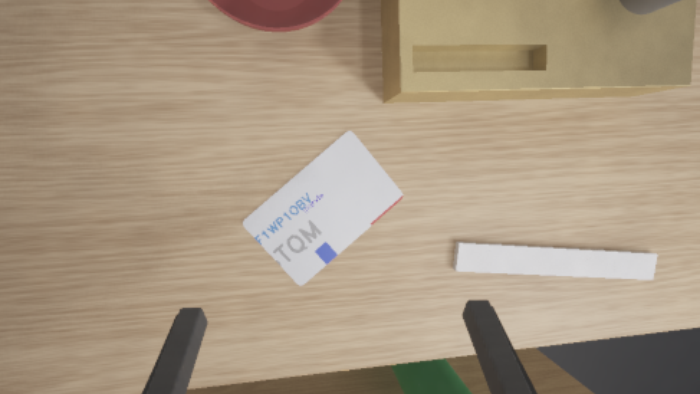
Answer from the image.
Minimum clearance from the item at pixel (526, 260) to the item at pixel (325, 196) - 5 cm
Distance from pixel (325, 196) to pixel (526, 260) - 14 cm
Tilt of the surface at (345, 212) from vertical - 90 degrees
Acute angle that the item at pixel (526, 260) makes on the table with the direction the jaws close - 6 degrees
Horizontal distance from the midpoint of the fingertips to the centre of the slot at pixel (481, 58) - 13 cm
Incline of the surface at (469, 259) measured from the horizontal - 0 degrees
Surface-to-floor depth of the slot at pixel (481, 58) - 1 cm
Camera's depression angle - 78 degrees
